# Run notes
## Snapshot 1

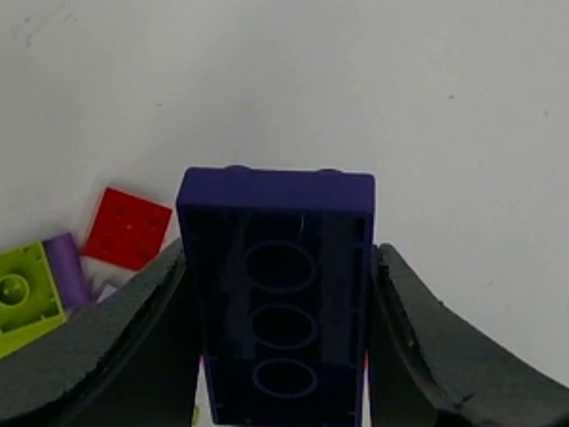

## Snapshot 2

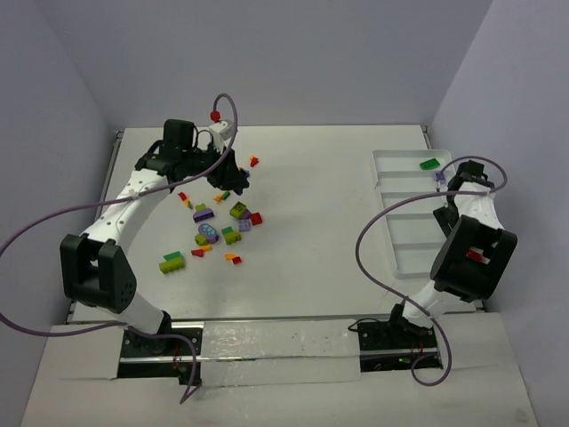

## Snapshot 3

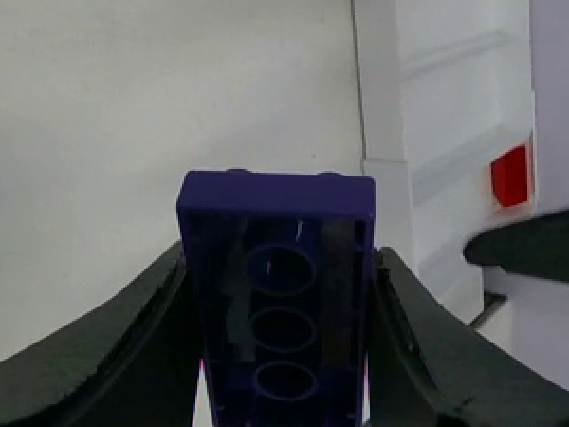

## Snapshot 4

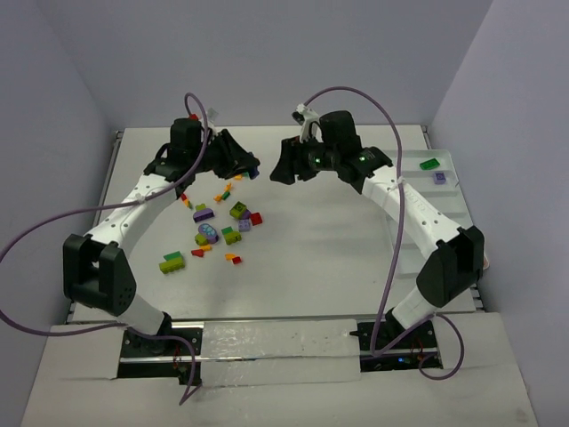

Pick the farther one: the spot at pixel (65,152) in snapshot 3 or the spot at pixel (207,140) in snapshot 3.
The spot at pixel (207,140) in snapshot 3.
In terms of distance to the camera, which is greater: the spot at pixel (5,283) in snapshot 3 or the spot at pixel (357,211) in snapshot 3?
The spot at pixel (5,283) in snapshot 3.
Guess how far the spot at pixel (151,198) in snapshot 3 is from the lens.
429 millimeters.
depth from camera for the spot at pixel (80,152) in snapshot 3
389 millimeters.
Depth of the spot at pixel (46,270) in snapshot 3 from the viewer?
382 millimeters.
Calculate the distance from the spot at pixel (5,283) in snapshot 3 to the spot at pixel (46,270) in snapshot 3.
23 millimeters.
